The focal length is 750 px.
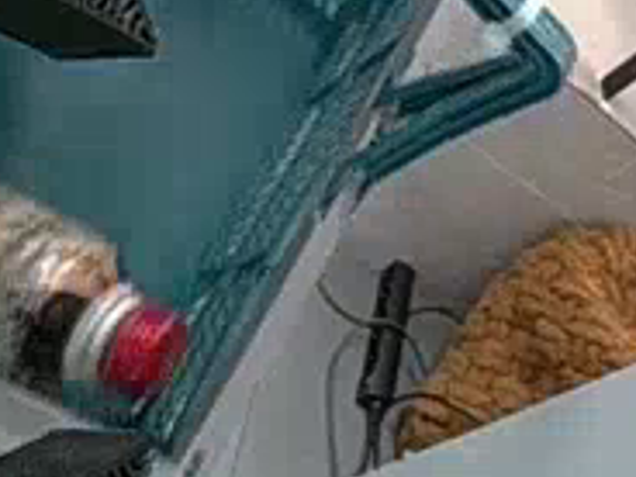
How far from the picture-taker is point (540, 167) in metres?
1.001

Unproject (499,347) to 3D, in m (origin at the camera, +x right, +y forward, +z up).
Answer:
(0.239, 0.965, -0.143)

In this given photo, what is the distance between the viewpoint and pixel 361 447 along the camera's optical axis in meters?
1.070

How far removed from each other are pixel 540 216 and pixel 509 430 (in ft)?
2.953

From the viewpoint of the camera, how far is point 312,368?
108.9 centimetres

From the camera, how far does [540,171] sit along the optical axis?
100.4 centimetres

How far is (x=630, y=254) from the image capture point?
0.998m

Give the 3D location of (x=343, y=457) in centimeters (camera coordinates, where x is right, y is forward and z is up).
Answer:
(3.8, 104.9, -30.6)

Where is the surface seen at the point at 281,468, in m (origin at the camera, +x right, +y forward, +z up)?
(-0.045, 1.000, -0.302)

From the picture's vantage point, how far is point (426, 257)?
116.1 centimetres

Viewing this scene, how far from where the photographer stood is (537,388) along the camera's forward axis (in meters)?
0.912

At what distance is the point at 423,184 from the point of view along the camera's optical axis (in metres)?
1.058

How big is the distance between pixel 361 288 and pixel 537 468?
3.267ft

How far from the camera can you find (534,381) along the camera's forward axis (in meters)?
0.918
